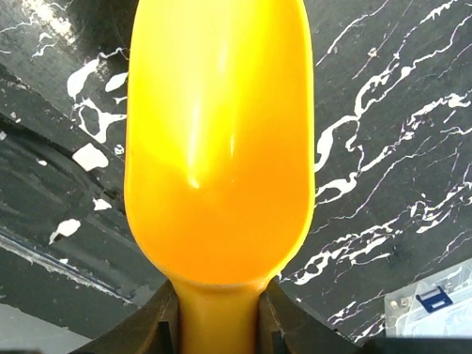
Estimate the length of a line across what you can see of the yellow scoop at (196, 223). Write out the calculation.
Actual size ≈ 5.4 cm
Endpoints: (129, 223), (310, 223)
Apparent size = 310 - 129 = 181 px
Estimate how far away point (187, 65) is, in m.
0.14
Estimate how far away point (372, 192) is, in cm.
33.7
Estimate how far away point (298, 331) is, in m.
0.09
